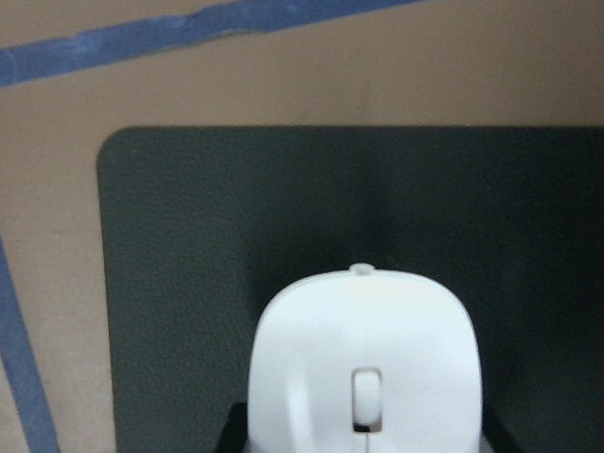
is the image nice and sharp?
not really, it looks a bit soft and grainy.
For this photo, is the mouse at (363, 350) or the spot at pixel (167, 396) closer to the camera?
the mouse at (363, 350)
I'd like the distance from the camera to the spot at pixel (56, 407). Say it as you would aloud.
one hundred sixty-six millimetres
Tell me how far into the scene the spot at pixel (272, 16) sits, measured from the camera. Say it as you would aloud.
one hundred forty-eight millimetres
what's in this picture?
a white computer mouse on a dark rounded-corner mat, which sits on a tan surface with strips of blue tape.
